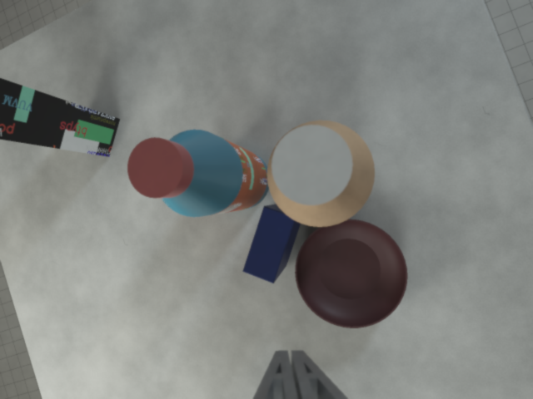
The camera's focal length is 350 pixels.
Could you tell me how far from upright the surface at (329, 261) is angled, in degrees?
90°
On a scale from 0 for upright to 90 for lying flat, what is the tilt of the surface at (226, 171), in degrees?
25°
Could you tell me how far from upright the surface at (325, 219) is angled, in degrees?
23°
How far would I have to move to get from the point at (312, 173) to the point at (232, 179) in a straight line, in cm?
9 cm
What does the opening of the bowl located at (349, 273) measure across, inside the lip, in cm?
9 cm
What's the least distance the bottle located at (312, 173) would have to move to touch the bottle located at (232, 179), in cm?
2 cm
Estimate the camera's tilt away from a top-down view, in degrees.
12°
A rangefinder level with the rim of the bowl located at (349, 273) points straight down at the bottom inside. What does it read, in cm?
2 cm
